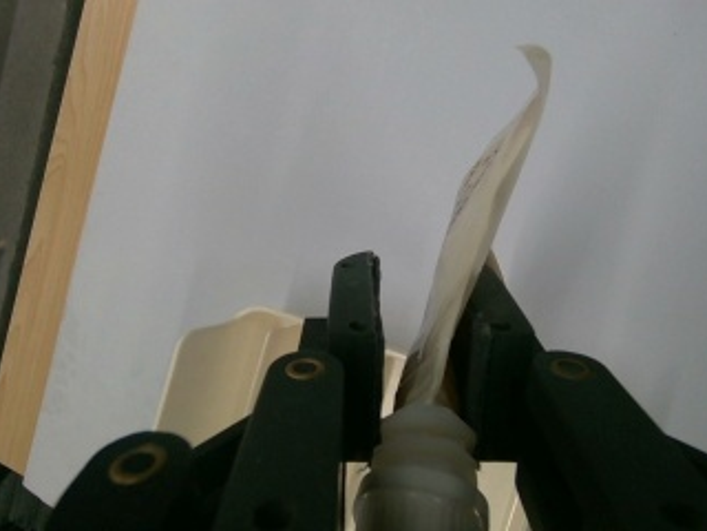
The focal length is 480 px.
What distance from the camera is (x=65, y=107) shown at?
0.446 meters

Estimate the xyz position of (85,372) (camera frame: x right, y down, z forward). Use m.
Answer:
(-0.223, 0.089, 0.399)

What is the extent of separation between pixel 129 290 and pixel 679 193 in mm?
385

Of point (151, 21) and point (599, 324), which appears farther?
point (151, 21)

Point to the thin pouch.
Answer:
(487, 209)

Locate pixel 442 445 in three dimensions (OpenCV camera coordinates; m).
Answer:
(0.015, 0.029, 0.077)

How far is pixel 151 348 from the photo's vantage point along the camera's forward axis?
0.376 metres

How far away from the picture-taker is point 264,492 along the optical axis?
5.1 cm

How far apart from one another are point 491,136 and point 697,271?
0.135 metres

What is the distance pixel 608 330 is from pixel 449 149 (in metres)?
0.142

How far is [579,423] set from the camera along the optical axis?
6.0 cm

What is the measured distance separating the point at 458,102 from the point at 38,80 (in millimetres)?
1394

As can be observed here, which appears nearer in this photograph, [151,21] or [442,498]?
[442,498]

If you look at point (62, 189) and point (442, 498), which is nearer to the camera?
point (442, 498)

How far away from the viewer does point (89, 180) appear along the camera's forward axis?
0.428 meters

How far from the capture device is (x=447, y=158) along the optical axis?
303 millimetres

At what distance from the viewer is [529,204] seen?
28.5 centimetres

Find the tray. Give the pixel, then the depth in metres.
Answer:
(219, 368), 0.286 metres

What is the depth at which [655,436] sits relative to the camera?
0.058 meters
